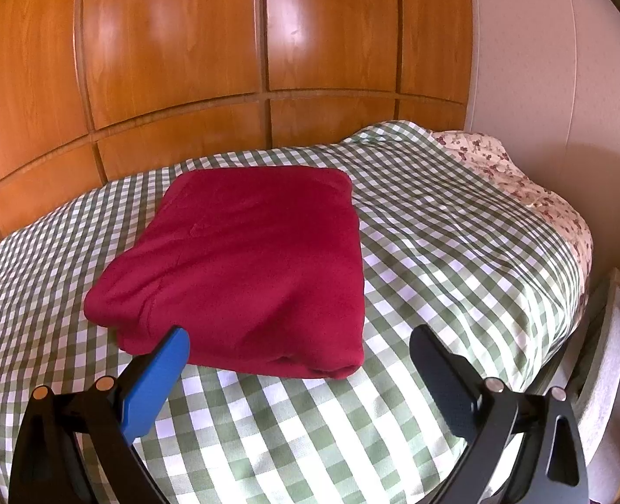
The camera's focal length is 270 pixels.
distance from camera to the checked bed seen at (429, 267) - 28.1 centimeters
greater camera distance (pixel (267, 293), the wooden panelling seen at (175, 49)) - The wooden panelling seen at (175, 49)
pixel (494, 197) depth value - 45.0 centimeters
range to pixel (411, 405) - 16.4 centimeters
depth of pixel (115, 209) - 37.8 centimeters
